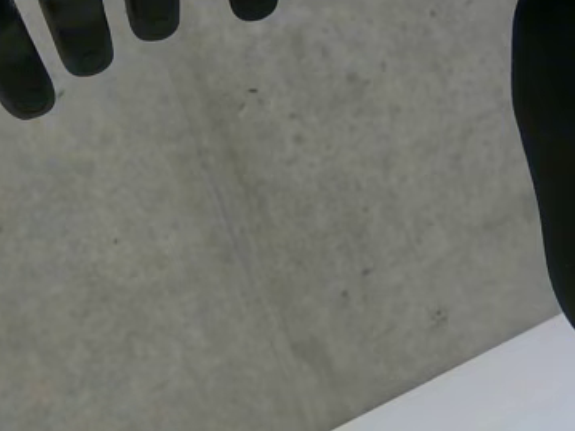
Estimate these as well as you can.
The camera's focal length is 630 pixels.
If you measured from the camera, how much farther would the spot at (551, 326) be than the spot at (117, 100)?
Options: 3 inches | 6 inches | 1 inch
=> 6 inches
How far away from the viewer does the spot at (133, 196) sit?
Options: 15 inches | 28 inches
=> 28 inches
Depth to the spot at (410, 143), please.
Options: 15 inches | 32 inches
=> 32 inches
Looking at this photo, what's the depth of the spot at (199, 100)?
Options: 29 inches | 53 inches | 98 inches | 16 inches
=> 29 inches
The spot at (133, 196) to the spot at (117, 100), how far?
Options: 6 inches | 4 inches | 3 inches | 2 inches
=> 4 inches
How far would I have to move to get from the spot at (551, 326) to the spot at (284, 109) in a straight line?
Options: 10 inches | 18 inches | 6 inches
=> 18 inches
Taking depth into account, what's the distance between the spot at (199, 100) and the spot at (410, 143)?
Options: 18 inches | 11 inches
=> 11 inches
How much distance separates the camera from the spot at (284, 109)?
Options: 137 inches | 64 inches | 14 inches | 30 inches
=> 30 inches
